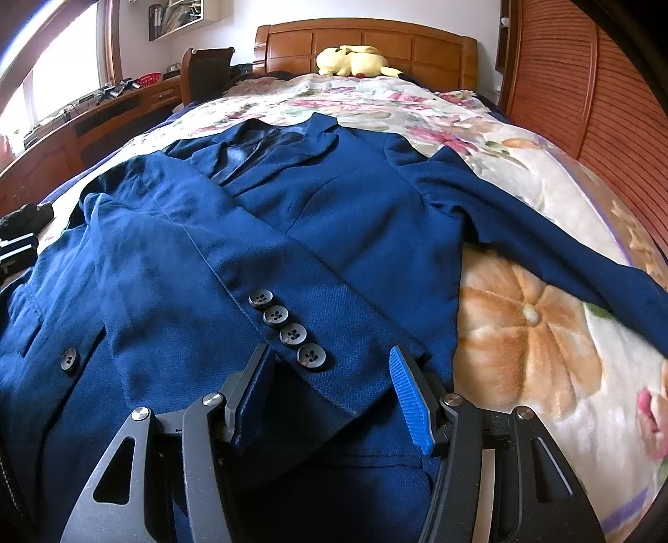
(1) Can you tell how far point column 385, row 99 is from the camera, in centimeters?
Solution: Approx. 77.7 cm.
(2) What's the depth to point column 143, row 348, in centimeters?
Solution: Approx. 10.4 cm.
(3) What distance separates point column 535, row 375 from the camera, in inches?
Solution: Approx. 4.3 in.
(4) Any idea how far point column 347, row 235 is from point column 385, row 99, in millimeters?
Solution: Approx. 917 mm.
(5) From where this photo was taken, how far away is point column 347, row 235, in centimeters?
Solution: Approx. 17.5 cm.
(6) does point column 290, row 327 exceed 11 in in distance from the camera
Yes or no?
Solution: No.
